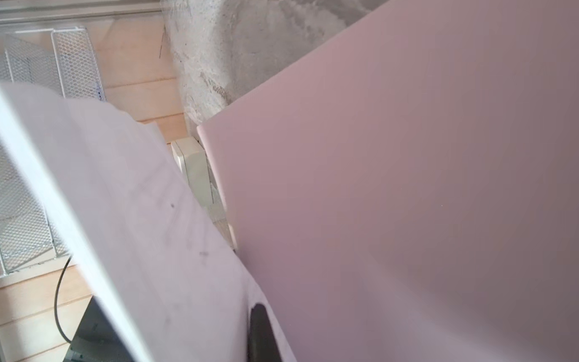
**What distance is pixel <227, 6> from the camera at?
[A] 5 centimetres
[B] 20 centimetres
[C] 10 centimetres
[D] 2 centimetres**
B

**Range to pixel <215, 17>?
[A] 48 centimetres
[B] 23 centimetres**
B

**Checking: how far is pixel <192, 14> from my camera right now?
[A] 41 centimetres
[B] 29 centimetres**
B

